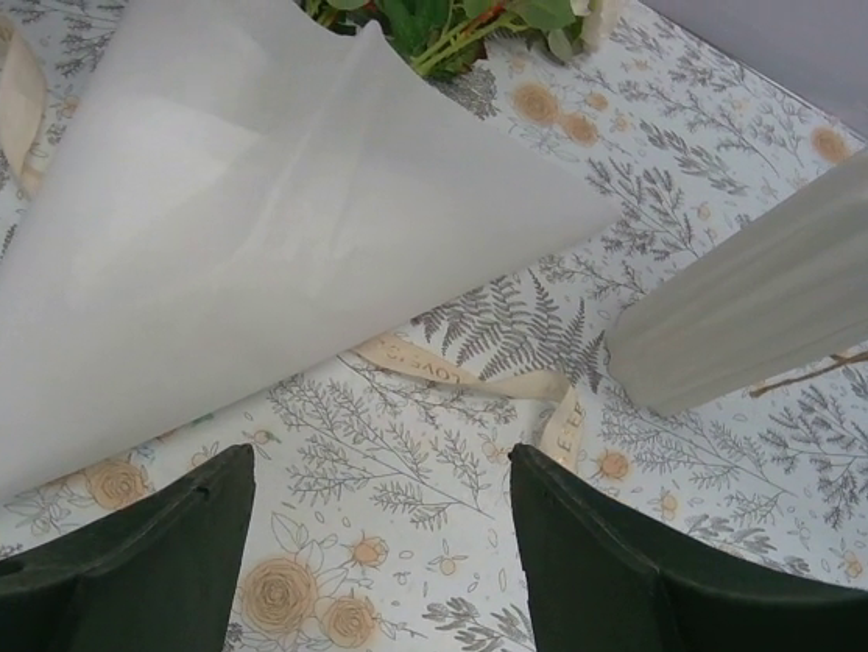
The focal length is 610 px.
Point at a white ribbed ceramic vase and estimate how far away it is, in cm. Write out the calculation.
Pixel: (759, 298)
Edge pixels: (731, 237), (814, 361)
Apparent size = sqrt((814 - 731)^2 + (361 - 237)^2) = 149 px
Physical size: about 7.6 cm
Distance from the camera = focal length * physical size / apparent size = 610 * 7.6 / 149 = 31.1 cm
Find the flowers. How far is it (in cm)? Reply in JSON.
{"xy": [463, 24], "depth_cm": 44.7}
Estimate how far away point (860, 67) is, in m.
0.55
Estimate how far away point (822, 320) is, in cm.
28.3
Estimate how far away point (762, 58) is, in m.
0.58
